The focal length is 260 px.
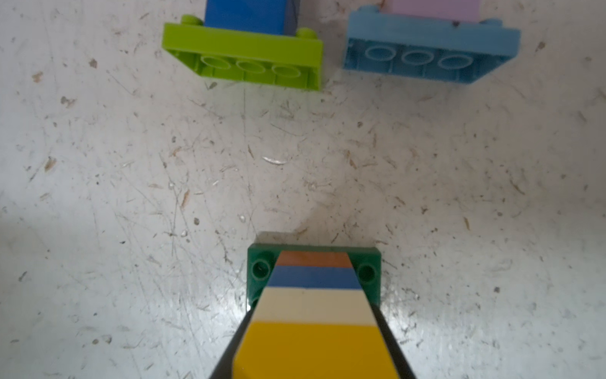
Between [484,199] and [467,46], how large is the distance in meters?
0.071

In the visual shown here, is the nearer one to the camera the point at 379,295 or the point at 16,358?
the point at 379,295

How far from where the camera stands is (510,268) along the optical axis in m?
0.130

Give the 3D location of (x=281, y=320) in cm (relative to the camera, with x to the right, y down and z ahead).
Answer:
(-0.6, 3.4, 7.3)

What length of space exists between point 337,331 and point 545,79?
6.00 inches

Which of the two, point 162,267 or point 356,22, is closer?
point 356,22

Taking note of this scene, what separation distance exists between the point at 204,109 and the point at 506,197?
16.2 cm

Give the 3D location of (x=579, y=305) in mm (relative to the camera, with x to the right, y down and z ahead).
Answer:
(138, 54, 128)

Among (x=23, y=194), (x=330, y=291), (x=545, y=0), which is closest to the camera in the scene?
(x=330, y=291)

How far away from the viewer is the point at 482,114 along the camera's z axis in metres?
0.127

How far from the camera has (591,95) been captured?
12.4 centimetres

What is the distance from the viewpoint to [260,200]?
0.136 metres

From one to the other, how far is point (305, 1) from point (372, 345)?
0.472 feet

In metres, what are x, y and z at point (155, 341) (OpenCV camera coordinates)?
(-0.079, 0.075, 0.142)

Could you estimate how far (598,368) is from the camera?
129 mm

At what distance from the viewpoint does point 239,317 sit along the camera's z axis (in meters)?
0.139

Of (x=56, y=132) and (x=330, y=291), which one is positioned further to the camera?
(x=56, y=132)

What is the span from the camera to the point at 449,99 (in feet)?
0.419

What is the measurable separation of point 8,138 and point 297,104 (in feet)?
0.528

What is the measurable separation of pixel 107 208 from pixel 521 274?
218 mm

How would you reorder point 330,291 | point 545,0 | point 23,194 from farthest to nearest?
1. point 23,194
2. point 545,0
3. point 330,291

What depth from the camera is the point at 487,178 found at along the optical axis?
12.9cm

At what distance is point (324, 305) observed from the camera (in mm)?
80
